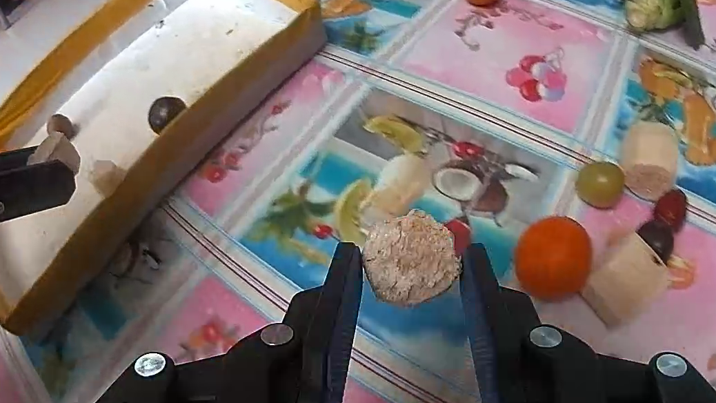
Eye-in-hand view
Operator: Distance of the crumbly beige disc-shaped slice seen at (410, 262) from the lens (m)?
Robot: 0.115 m.
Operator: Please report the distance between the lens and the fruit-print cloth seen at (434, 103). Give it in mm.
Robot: 253 mm.
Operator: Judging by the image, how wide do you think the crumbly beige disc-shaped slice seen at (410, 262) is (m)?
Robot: 0.026 m.
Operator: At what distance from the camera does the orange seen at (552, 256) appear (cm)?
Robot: 15.9 cm.
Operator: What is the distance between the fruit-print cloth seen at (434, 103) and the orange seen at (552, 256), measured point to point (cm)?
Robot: 12.4 cm.
